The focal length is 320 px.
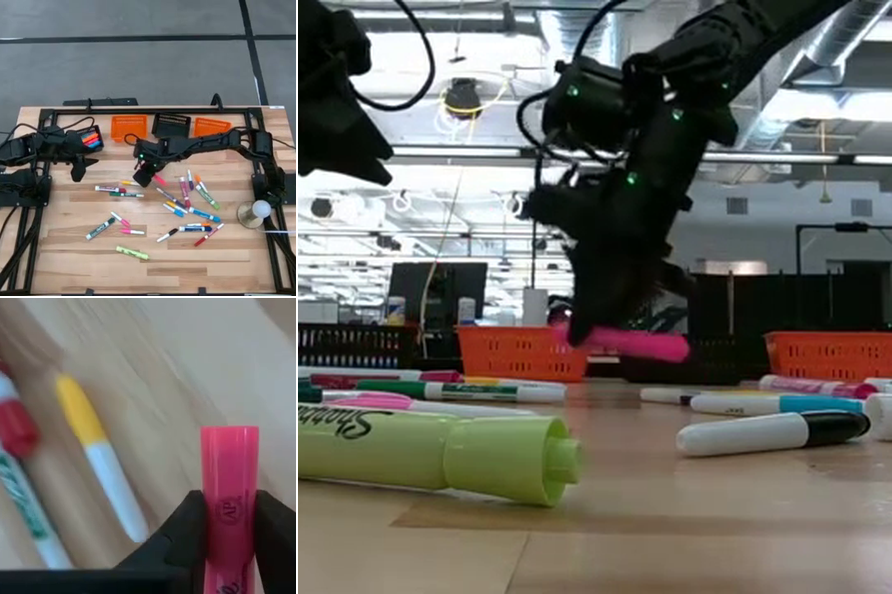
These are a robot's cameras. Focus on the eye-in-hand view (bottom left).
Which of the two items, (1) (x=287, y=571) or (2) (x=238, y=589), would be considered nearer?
(1) (x=287, y=571)

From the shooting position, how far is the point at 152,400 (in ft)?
0.501

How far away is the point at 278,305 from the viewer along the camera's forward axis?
13.4 centimetres

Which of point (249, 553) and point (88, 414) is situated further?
point (88, 414)

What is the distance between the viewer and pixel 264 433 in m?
0.134

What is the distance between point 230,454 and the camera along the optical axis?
0.282 feet

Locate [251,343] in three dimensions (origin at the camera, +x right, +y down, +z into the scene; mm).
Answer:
(47, -47, 137)

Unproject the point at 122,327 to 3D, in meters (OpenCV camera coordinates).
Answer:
(-0.012, -0.058, 0.159)

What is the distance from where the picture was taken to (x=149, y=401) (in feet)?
0.503

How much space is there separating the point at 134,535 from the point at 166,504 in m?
0.020

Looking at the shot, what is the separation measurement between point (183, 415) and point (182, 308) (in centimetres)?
5.1

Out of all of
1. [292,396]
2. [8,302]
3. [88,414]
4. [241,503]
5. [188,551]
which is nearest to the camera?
[188,551]

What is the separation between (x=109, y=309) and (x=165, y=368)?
0.141 ft

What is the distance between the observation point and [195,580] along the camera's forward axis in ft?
0.204

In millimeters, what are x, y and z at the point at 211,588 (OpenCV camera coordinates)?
(18, 41, 89)

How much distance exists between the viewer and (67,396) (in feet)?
0.522

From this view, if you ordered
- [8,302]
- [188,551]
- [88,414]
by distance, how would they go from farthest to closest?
[8,302] > [88,414] > [188,551]

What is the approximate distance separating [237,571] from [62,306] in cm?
15.3

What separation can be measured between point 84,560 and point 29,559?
1.23 inches

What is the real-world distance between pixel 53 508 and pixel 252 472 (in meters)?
0.116

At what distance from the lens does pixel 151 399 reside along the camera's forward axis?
0.153 metres

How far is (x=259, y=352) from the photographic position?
0.136 metres

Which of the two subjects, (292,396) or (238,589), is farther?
(292,396)
